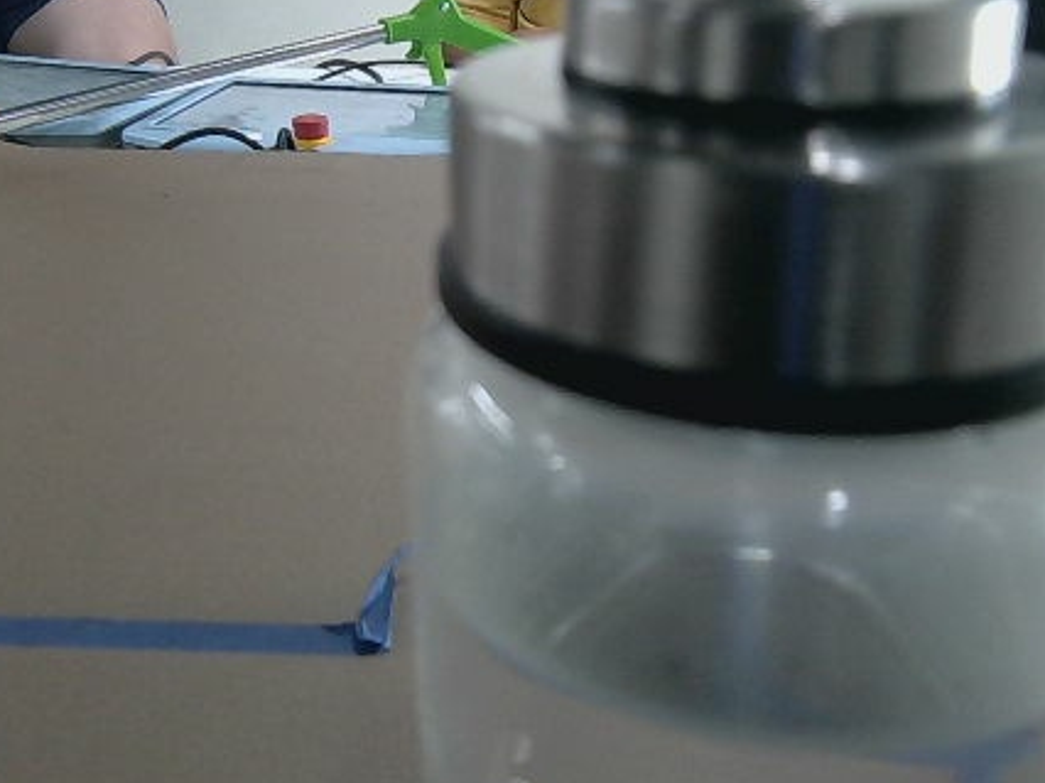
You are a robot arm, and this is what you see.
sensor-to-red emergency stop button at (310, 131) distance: 902 millimetres
